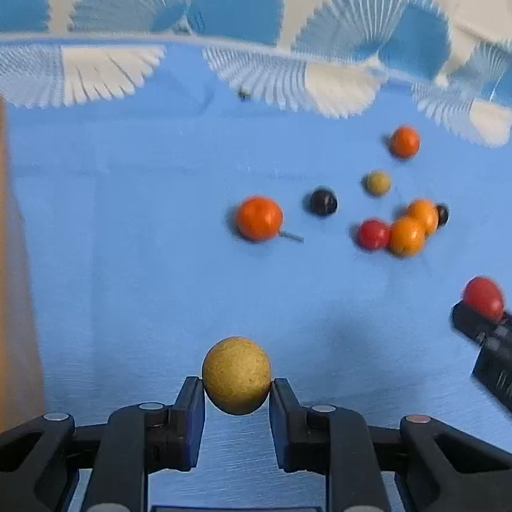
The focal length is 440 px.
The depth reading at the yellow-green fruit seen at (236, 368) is 135 millimeters.
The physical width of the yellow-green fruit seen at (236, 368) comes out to 22 millimeters.
